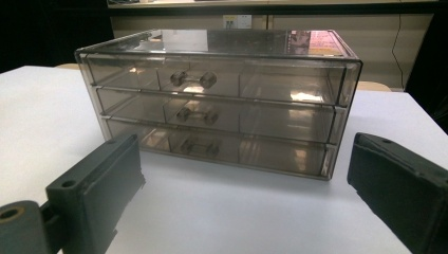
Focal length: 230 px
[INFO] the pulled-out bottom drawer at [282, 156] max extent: 22 cm
